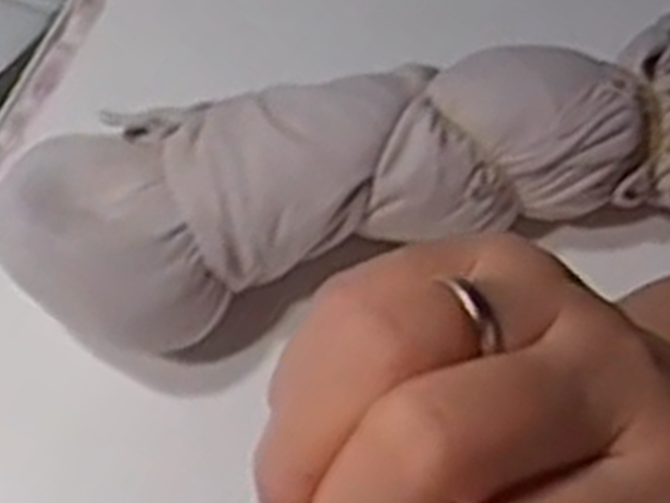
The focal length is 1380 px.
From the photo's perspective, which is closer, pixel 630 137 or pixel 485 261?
pixel 485 261

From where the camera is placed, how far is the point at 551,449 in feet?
0.69

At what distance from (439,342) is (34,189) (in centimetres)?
17.9

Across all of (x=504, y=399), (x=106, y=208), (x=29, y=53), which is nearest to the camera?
(x=504, y=399)

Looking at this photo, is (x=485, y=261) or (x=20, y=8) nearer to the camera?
(x=485, y=261)

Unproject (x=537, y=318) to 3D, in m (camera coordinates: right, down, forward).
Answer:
(0.034, 0.011, 0.227)

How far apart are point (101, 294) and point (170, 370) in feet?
0.14

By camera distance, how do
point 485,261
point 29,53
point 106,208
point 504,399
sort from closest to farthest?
point 504,399 < point 485,261 < point 106,208 < point 29,53

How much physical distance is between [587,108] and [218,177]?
0.348ft

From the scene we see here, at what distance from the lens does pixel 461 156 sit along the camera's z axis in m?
0.38

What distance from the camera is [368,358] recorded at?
21.0 cm

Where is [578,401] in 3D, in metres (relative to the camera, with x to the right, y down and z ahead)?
(0.038, 0.024, 0.215)

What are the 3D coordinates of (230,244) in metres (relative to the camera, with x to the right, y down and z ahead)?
(-0.028, -0.002, 0.368)

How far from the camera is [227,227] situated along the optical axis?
36.6 cm

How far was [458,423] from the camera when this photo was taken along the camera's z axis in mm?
199

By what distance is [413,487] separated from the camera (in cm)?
19.9

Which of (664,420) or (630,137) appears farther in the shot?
(630,137)

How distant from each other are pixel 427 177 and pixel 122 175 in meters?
0.08

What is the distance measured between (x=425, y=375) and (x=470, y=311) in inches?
0.74

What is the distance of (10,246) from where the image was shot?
36.3 cm

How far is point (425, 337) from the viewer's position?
213mm

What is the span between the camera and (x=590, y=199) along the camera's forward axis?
395 mm

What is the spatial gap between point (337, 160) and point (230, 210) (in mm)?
32
